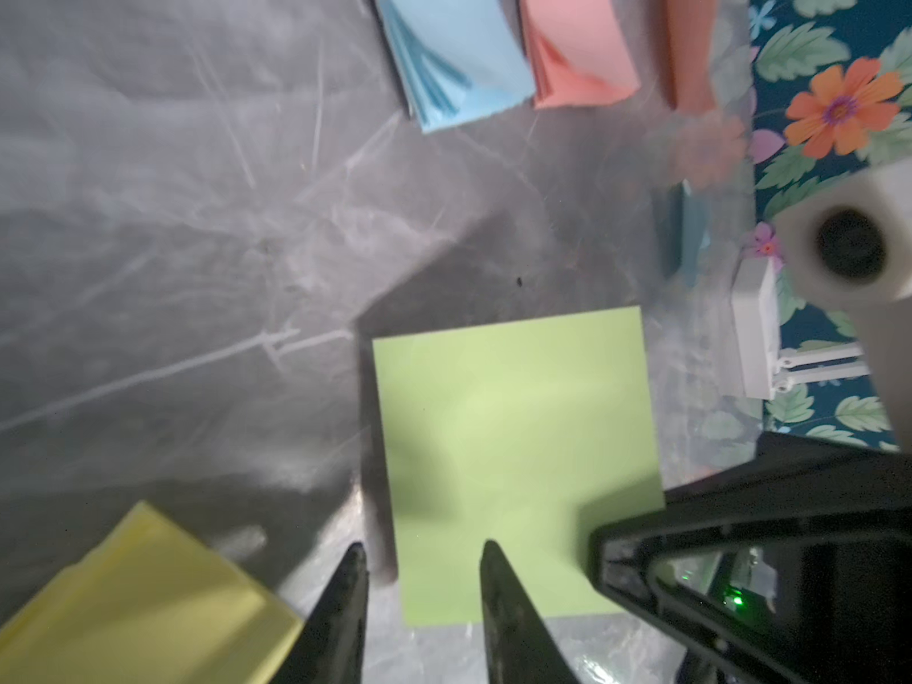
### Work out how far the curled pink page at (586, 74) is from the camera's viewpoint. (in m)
Estimated at 0.164m.

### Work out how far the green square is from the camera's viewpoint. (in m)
Estimated at 0.098m.

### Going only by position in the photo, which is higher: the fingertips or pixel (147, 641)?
The fingertips are higher in the photo.

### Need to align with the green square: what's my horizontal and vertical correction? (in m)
0.023m to the right and 0.022m up, then it's aligned.

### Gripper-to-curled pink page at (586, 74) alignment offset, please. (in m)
The offset is 0.067m to the right and 0.111m up.

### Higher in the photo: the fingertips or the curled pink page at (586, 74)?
In the photo, the curled pink page at (586, 74) appears higher than the fingertips.

